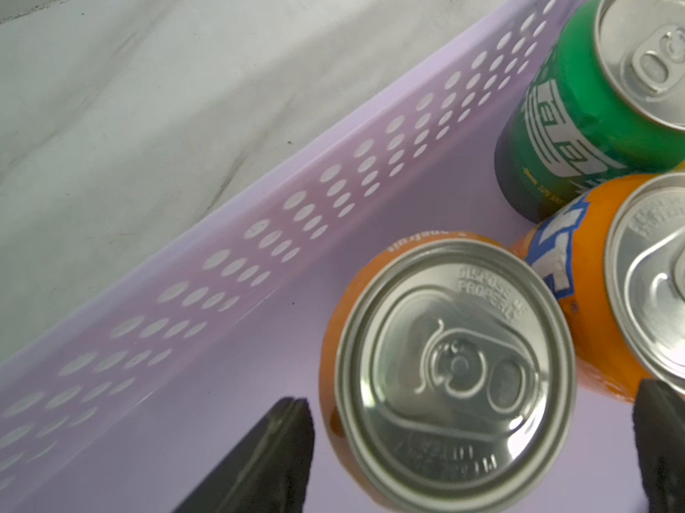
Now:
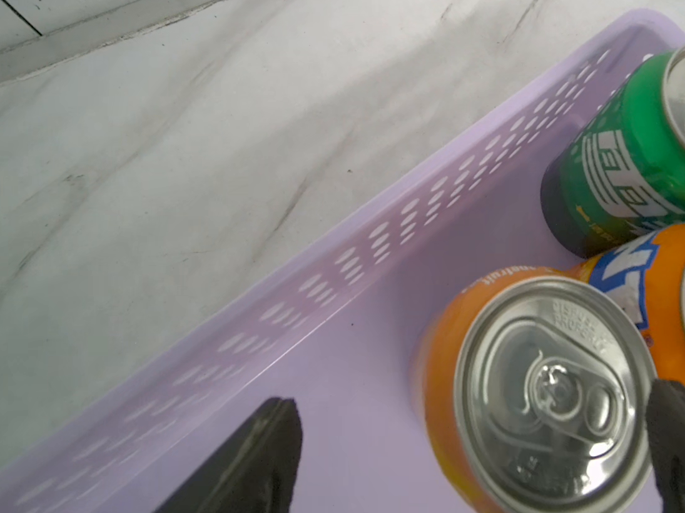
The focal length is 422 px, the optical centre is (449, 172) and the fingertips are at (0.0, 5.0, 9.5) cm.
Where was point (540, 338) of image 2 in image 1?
[441, 309]
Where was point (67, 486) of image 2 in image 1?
out of view
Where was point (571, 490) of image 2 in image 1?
[473, 473]
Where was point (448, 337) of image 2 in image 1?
[340, 313]
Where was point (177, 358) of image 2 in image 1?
[60, 345]
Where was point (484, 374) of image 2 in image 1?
[375, 351]
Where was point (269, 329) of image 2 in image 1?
[183, 311]
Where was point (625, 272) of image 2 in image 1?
[556, 234]
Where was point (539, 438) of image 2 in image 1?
[434, 418]
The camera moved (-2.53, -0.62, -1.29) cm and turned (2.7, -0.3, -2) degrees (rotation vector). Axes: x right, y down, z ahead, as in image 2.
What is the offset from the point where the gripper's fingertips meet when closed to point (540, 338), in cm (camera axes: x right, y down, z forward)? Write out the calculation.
In image 1: (441, 309)
Lens distortion: small
With the camera's turn undone = (441, 309) rotated by (-2.7, 0.3, 2) degrees = (438, 331)
Shift in x = 438 - 540 = -102 px
Pixels from centre = 438 - 449 = -11 px
Depth = (focal length * move right - pixels from centre * move ahead) / shift = (422 * (-2.53) - (-11) * (-1.29)) / (-102) = (-1067.66 - 14.19) / (-102) = -1081.85 / (-102) = 10.6 cm
Right of the camera ≈ 2.3 cm
Down from the camera ≈ 3.9 cm
From the fingertips = (right, down, depth) - fingertips = (2.3, 3.9, 10.6) - (0.0, 5.0, 9.5) = (2.3, -1.1, 1.1) cm
Is that point where the fingertips would close? maybe
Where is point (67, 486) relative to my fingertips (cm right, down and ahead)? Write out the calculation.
In image 1: out of view, so can't triangulate
Depth ≈ 13.1 cm
Right of the camera ≈ -11.9 cm
Down from the camera ≈ 9.1 cm
From the fingertips = (right, down, depth) - fingertips = (-11.9, 9.1, 13.1) - (0.0, 5.0, 9.5) = (-11.9, 4.1, 3.6) cm
Is that point where the fingertips would close? no
